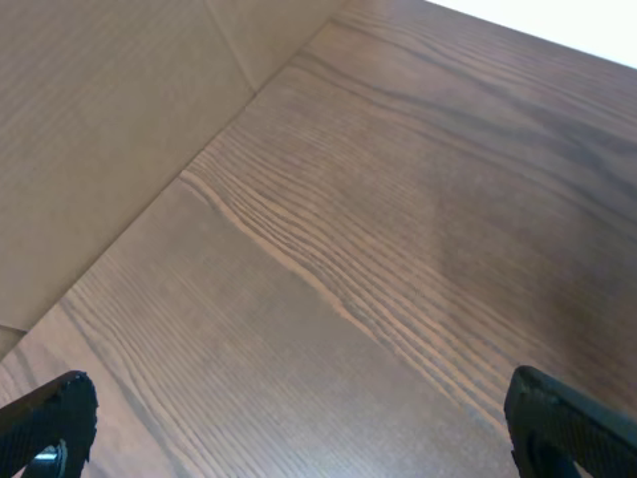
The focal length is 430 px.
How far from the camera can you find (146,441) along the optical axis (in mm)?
371

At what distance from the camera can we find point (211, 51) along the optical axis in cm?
43.4

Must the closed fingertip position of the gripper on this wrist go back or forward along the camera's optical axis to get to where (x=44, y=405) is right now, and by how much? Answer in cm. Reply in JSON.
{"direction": "back", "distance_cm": 2.0}

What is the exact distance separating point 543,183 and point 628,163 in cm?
6.9

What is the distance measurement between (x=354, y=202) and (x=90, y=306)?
0.975ft

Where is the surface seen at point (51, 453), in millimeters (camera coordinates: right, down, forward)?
(-52, 42, 80)

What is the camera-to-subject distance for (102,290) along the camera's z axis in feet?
1.463

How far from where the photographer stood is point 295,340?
38.1 centimetres

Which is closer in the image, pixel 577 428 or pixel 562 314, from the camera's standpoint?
pixel 577 428

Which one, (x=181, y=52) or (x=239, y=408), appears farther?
(x=181, y=52)

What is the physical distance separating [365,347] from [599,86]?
328 millimetres

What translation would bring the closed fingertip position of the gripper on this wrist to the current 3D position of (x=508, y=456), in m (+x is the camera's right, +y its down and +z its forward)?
(0.142, 0.121, 0.218)

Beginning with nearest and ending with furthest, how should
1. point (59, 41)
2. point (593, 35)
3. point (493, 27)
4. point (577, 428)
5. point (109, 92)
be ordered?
point (577, 428), point (59, 41), point (109, 92), point (593, 35), point (493, 27)

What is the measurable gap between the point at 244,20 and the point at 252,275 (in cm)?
26.5

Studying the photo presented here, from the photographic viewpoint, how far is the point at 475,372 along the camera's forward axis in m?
0.340

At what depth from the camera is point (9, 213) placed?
36.7 cm

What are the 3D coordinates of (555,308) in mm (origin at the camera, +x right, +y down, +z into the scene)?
(184, 54, 347)

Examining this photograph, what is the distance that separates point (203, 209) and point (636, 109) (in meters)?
0.422

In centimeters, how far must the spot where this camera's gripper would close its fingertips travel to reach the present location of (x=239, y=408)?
29.9

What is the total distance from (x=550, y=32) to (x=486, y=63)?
70 millimetres

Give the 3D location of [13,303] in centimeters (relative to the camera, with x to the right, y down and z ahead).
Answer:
(-31.3, 6.6, 42.0)

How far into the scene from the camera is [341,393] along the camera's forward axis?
0.354 meters

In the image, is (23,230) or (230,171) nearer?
(23,230)

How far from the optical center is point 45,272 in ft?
1.406

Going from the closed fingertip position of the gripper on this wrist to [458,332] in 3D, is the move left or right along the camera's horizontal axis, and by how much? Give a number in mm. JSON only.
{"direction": "right", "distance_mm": 119}

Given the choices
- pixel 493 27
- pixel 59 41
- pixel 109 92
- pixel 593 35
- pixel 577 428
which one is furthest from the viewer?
pixel 493 27

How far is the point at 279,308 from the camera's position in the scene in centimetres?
39.6
